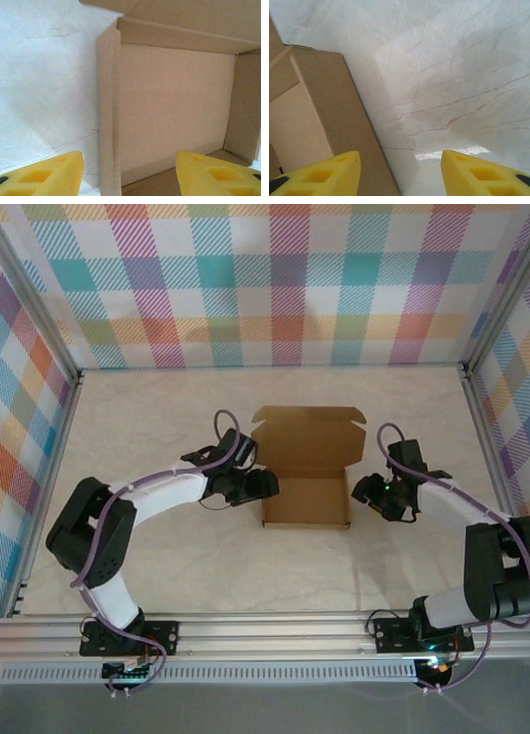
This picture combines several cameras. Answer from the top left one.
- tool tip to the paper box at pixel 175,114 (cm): 9.8
